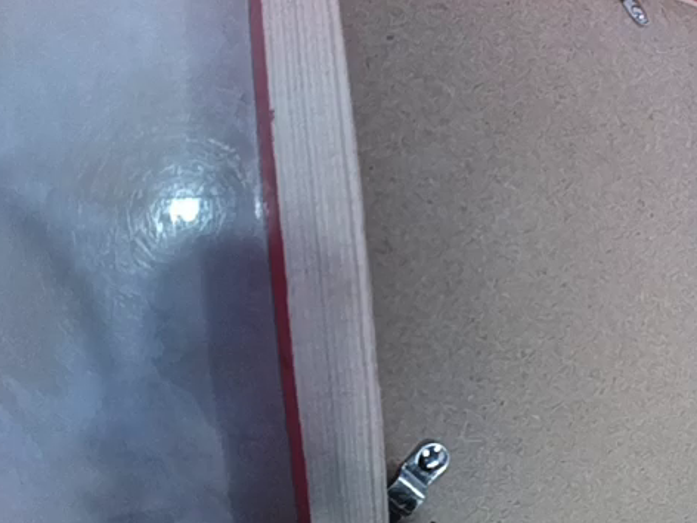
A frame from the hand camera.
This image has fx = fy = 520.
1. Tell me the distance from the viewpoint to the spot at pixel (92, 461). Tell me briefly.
It's roughly 9.4 cm from the lens.
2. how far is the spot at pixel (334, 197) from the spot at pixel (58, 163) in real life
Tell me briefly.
It comes to 5.8 cm.
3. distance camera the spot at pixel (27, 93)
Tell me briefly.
Roughly 9.2 cm.
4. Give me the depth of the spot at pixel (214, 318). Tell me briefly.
I'd estimate 10.2 cm.
